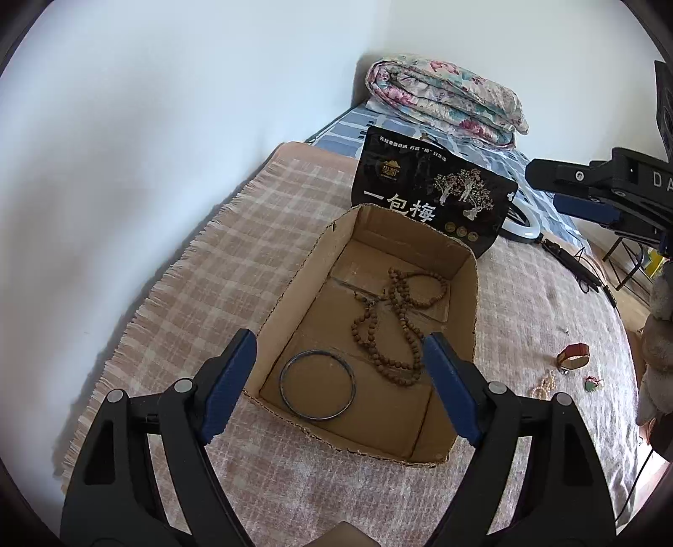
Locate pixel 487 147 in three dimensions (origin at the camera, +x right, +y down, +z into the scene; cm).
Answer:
(67.6, -53.2, 93.8)

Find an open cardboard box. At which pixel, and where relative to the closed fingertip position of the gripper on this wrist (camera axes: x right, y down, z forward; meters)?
(469, 295), offset (0.148, -0.001, 0.132)

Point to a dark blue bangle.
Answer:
(319,383)

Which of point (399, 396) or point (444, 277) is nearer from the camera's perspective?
point (399, 396)

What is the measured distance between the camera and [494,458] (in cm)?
4.1

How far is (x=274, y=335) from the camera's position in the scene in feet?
0.697

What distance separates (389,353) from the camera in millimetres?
256

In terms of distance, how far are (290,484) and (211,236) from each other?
311 mm

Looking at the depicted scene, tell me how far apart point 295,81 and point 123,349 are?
572mm

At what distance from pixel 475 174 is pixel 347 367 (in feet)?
0.975

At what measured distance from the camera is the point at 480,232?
13.81 inches

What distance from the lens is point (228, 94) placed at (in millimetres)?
291

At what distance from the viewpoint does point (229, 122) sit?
0.325m

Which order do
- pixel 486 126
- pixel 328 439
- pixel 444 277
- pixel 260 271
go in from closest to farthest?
pixel 328 439 → pixel 260 271 → pixel 444 277 → pixel 486 126

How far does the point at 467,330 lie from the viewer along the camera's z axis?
23.1cm

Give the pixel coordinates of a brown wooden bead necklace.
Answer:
(394,320)

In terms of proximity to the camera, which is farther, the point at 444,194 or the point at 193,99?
the point at 444,194

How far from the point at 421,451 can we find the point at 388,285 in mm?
197

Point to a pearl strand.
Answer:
(544,385)

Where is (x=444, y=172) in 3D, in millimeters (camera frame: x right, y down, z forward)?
(150, -130, 325)

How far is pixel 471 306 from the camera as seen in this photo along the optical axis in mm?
247

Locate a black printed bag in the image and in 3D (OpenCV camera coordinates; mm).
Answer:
(433, 197), at (140, -99, 354)

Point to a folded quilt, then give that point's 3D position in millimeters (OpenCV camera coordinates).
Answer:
(445, 100), at (453, -690, 860)
